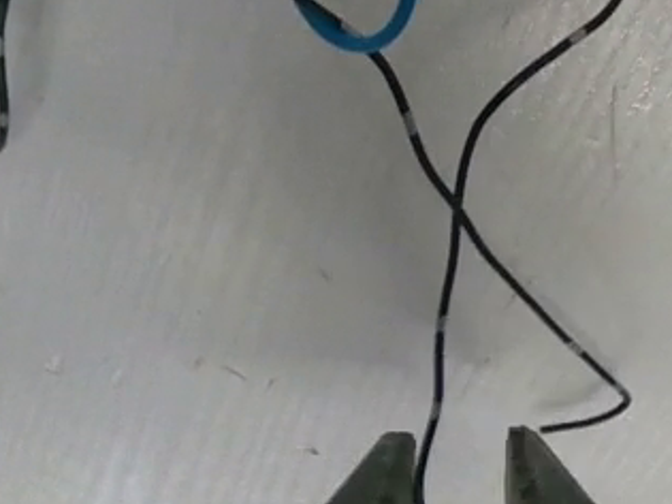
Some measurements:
[request] Guess how far the spot at pixel <483, 203> is from the lens. [mm] Format: JSON
[reply] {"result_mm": 157}
[request] Any idea how far the spot at pixel <88, 376> is from the spot at pixel <112, 250> in mm? Format: JSON
[reply] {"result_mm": 26}
[request] the depth at the spot at pixel <406, 69> in mm? Format: JSON
[reply] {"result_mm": 150}
